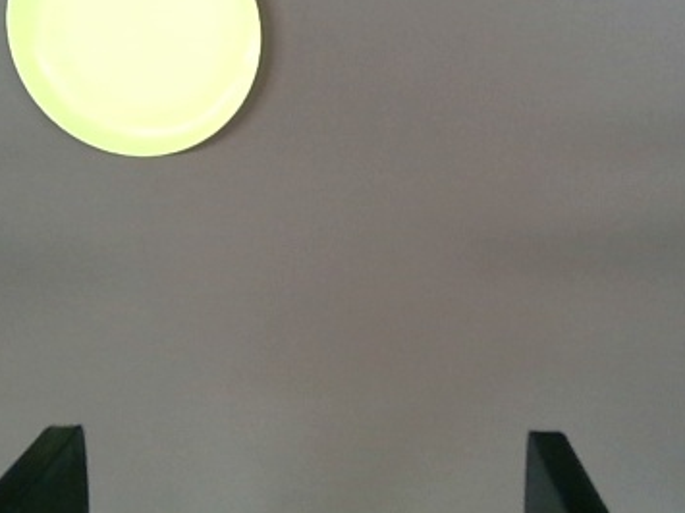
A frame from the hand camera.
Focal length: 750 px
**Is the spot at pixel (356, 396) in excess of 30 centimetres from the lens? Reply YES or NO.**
YES

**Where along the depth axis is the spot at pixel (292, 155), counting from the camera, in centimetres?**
Maybe 58.4 centimetres.

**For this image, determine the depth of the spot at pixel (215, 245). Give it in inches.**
Maybe 24.2 inches.

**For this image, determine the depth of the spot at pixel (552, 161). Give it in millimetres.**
I'd say 582 millimetres.

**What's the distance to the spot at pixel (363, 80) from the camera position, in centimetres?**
56.1 centimetres, roughly.

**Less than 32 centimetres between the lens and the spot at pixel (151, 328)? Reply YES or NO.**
NO

